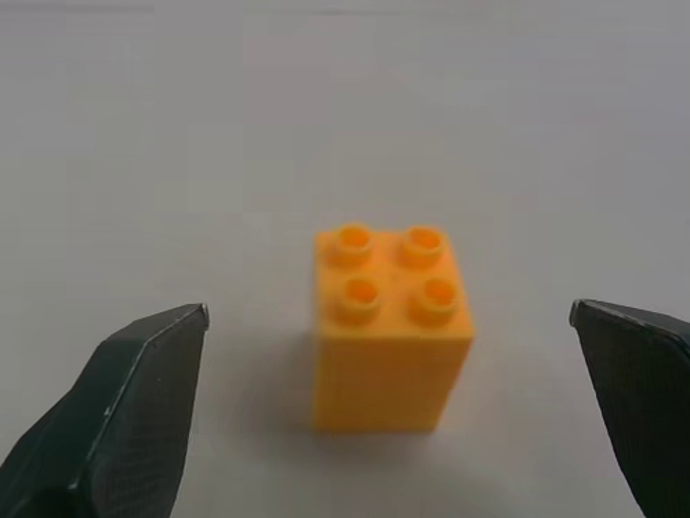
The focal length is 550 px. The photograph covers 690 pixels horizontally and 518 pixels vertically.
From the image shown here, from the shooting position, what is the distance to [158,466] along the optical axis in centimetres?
7.0

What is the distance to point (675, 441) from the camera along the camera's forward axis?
0.231 feet

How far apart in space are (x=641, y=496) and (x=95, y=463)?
2.89 inches

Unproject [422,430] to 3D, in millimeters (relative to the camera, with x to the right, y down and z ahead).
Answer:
(19, 41, 129)

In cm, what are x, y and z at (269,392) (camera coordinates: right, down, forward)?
(-1.8, 3.3, 13.1)

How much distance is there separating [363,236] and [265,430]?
1.95 inches

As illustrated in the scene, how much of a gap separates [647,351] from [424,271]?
48 millimetres

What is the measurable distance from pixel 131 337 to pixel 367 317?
0.152ft

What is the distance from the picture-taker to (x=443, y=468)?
121 mm

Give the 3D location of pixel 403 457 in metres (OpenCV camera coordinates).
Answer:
(0.013, 0.046, 0.123)

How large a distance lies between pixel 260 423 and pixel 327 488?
2.2cm

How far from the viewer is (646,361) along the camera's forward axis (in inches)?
3.04

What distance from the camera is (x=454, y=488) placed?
4.61 inches

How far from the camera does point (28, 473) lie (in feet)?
0.180

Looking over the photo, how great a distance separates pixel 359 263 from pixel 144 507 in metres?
0.064

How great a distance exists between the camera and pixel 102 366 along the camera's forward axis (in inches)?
2.65

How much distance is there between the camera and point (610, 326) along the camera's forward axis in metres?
0.088

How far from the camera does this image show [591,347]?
0.307ft
